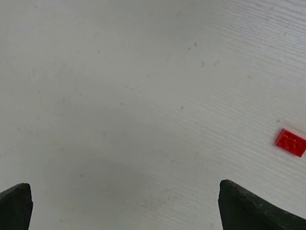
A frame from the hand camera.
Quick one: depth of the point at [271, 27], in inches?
Its depth is about 11.4 in.
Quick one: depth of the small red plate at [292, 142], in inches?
Its depth is about 11.3 in.
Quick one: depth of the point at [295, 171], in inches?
Its depth is about 11.7 in.
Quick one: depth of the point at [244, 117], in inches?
Its depth is about 11.9 in.
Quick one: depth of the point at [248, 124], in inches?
Its depth is about 11.9 in.
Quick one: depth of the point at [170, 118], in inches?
Its depth is about 12.5 in.
